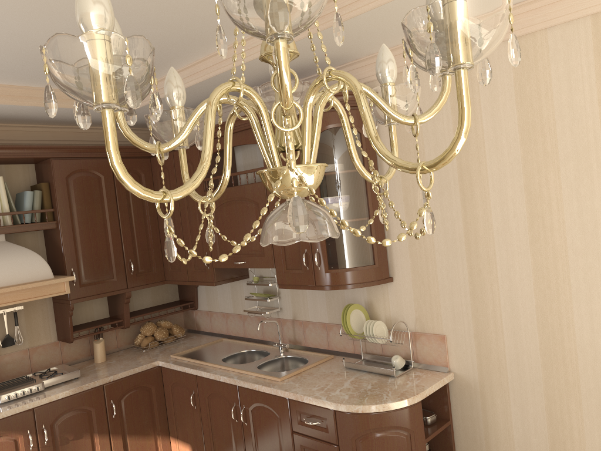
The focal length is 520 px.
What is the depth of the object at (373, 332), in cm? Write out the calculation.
Opposite edges: (374, 321), (376, 343)
True span ≈ 11.8 cm
Span in pixels = √((376 - 374)² + (343 - 321)²) = 22 px
Distance from the camera = focal length · true span / span in pixels = 520 · 11.8 / 22 = 278.9 cm
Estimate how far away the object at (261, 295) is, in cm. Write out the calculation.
Opposite edges: (249, 293), (275, 295)
True span ≈ 17.2 cm
Span in pixels = √((275 - 249)² + (295 - 293)²) = 26 px
Distance from the camera = focal length · true span / span in pixels = 520 · 17.2 / 26 = 344.0 cm
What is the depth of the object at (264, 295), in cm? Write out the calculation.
Opposite edges: (249, 293), (274, 296)
True span ≈ 16.6 cm
Span in pixels = √((274 - 249)² + (296 - 293)²) = 25 px
Distance from the camera = focal length · true span / span in pixels = 520 · 16.6 / 25 = 345.3 cm
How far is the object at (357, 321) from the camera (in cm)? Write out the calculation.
Opposite edges: (357, 304), (357, 337)
True span ≈ 18.3 cm
Span in pixels = 337 - 304 = 33 px
Distance from the camera = focal length · true span / span in pixels = 520 · 18.3 / 33 = 288.4 cm
